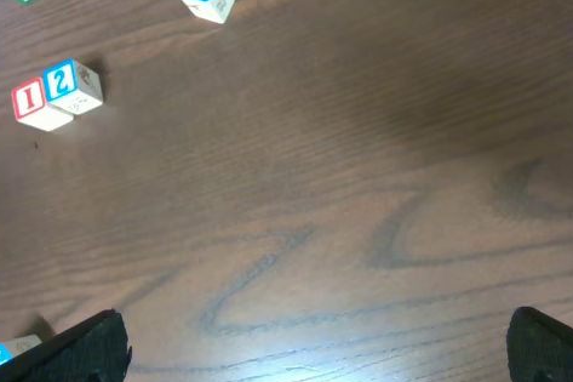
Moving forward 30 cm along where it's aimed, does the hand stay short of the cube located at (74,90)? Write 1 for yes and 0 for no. 0
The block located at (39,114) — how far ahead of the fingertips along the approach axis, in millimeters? about 243 mm
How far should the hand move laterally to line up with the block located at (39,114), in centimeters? left by 22.4 cm
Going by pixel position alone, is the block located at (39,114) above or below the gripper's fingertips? above
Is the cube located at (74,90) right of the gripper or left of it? left
